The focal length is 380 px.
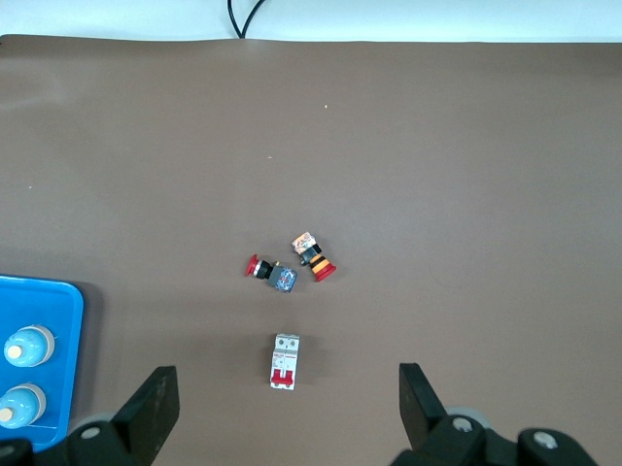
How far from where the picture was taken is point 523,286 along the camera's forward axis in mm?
615

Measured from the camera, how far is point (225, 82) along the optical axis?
0.635m

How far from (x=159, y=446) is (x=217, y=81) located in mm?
615

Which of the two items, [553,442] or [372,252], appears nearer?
[553,442]

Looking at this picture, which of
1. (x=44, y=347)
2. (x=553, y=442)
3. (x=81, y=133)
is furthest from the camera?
(x=81, y=133)

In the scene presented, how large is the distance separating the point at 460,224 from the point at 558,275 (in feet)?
0.598

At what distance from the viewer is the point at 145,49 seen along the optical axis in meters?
0.640

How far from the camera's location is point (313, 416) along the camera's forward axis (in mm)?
607

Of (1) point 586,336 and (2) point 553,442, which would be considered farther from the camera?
(1) point 586,336

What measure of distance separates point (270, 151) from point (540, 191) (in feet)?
1.497

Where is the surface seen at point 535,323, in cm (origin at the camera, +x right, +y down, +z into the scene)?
(36.4, 14.7, 61.2)

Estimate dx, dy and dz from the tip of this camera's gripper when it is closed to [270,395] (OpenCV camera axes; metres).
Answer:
(-0.058, 0.203, 0.445)

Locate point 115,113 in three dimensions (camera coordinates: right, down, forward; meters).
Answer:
(-0.336, -0.206, 0.633)

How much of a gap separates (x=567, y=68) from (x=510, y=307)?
418mm

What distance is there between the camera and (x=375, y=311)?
0.615 metres

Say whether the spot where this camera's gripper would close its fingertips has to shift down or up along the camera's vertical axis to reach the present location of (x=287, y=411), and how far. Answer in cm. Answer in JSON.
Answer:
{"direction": "down", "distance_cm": 22.7}

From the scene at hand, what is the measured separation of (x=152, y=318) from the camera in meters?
0.616

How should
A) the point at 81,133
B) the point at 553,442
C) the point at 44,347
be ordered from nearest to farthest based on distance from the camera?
the point at 553,442, the point at 44,347, the point at 81,133

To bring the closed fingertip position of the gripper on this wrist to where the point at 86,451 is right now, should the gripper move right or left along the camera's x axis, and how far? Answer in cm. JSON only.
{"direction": "left", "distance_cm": 4.8}

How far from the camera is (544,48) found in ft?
2.088

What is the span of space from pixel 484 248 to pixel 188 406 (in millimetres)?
551

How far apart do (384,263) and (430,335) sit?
139mm

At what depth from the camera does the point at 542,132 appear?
628 mm

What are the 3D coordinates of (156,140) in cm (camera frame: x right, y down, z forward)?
(-26.3, -15.9, 63.1)

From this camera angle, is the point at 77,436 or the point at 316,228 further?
the point at 316,228

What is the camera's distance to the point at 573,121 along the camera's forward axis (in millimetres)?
629

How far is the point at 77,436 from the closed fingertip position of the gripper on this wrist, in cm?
8.2
